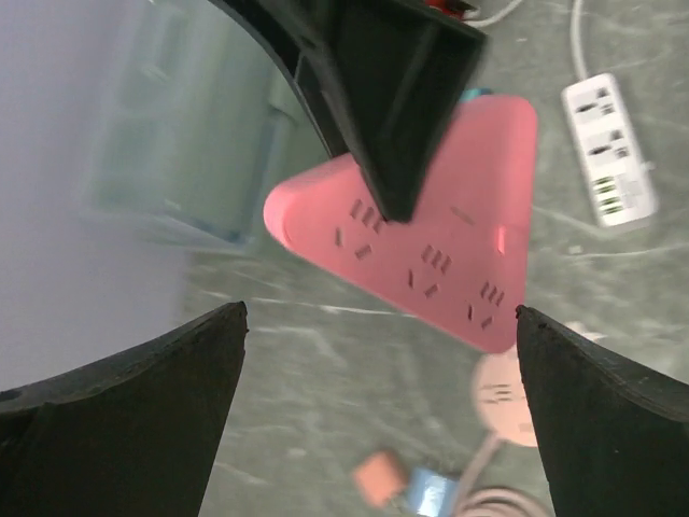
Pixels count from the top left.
**Suppose a gust pushed the round pink socket puck rightward in the camera's view. Would that bring it nearer to the white power strip side to side?**
yes

**From the camera's angle, does the round pink socket puck head right if it's pushed away from the white power strip?**
no

**Scrolling through this picture from its upper end, which of the round pink socket puck or the white power strip do you come across first?**
the white power strip

